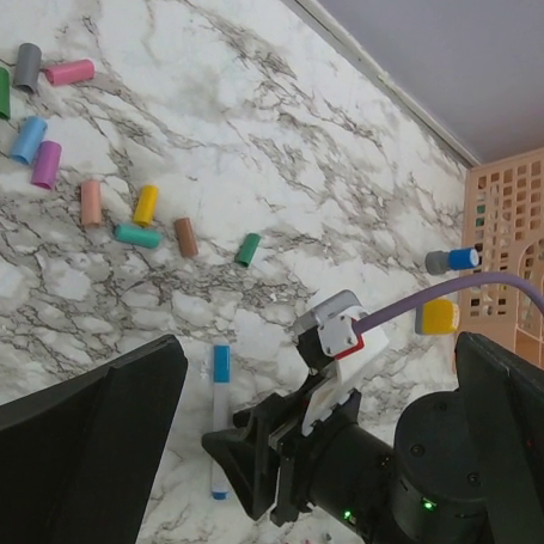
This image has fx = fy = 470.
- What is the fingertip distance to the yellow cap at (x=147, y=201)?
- Approx. 0.258 m.
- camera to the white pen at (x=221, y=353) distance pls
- Approx. 0.388 m.
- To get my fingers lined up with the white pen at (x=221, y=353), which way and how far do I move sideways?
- Left: 0.091 m.
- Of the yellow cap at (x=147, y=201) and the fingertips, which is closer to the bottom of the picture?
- The fingertips.
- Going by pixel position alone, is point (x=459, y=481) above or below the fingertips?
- Below.
